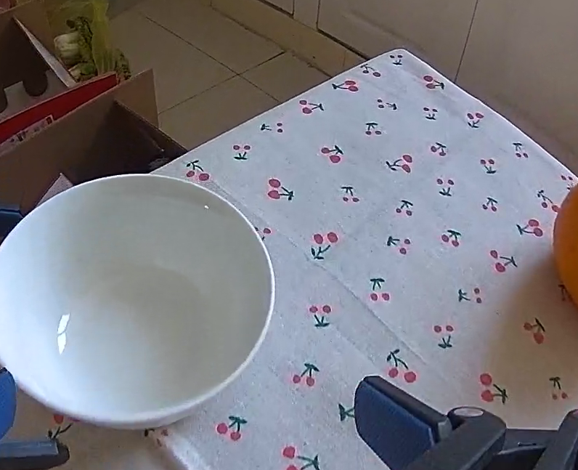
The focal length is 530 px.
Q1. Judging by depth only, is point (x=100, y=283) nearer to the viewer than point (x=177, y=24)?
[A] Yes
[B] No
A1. A

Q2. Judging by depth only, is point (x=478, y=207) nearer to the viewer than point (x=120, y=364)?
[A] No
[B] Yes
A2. A

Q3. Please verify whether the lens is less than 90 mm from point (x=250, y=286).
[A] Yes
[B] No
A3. B

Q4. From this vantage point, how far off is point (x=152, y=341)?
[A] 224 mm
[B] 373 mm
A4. A

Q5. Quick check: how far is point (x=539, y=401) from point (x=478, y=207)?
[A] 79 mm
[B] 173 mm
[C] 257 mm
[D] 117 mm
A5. D

